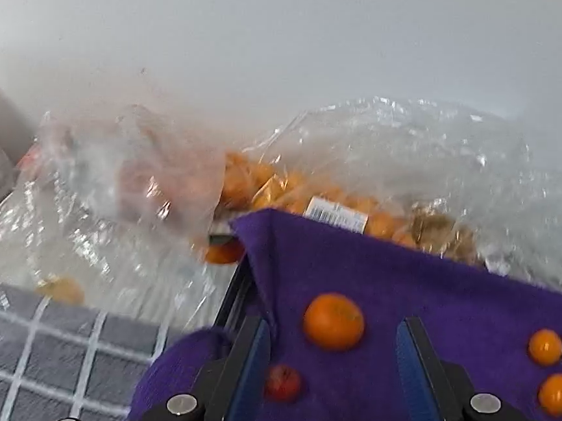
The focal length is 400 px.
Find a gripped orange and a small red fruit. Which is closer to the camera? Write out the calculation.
Gripped orange: pixel (333, 322), depth ≈ 25.8 cm
Small red fruit: pixel (283, 386), depth ≈ 21.5 cm
Depths: 21.5 < 25.8
Answer: small red fruit
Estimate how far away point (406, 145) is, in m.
0.41
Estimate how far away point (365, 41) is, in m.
0.40
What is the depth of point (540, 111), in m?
0.44
